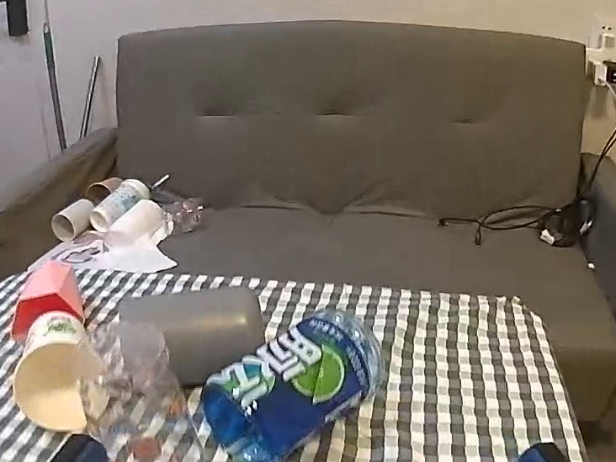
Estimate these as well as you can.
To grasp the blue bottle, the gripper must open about sixty-two millimetres.
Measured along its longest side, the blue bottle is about one hundred twenty-two millimetres.
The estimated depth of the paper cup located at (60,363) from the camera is three hundred thirty-one millimetres.
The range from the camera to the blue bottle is two hundred eighty-eight millimetres.
